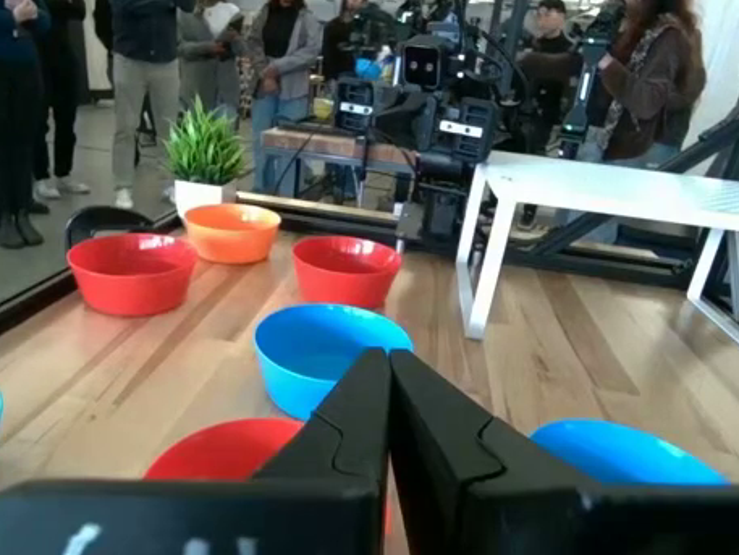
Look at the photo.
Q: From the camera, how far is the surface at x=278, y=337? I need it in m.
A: Roughly 0.431 m.
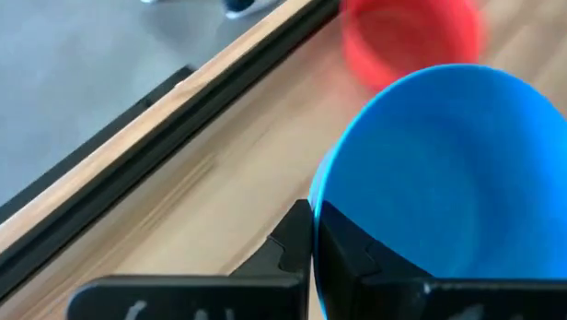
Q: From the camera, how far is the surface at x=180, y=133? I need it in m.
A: Roughly 0.214 m.
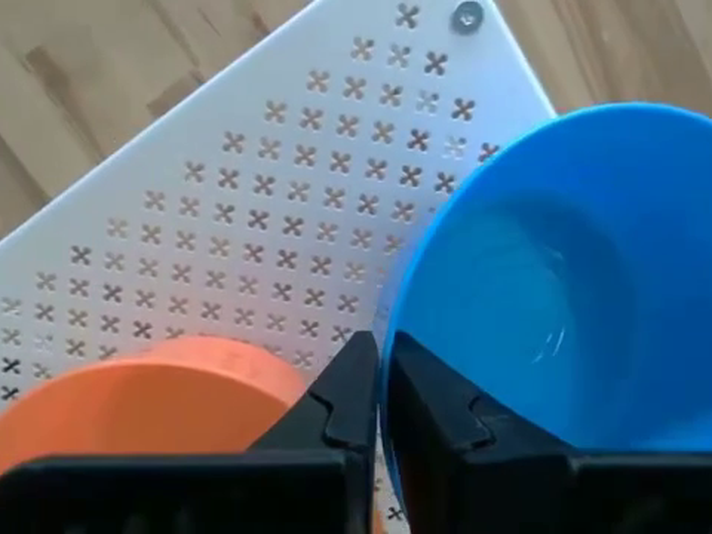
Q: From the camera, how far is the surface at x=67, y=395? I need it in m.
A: Roughly 0.112 m.
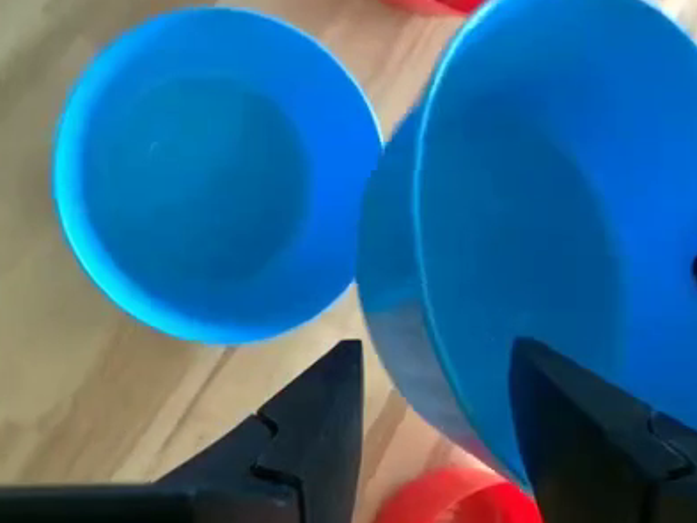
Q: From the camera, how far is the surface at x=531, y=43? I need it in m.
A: Roughly 0.140 m.
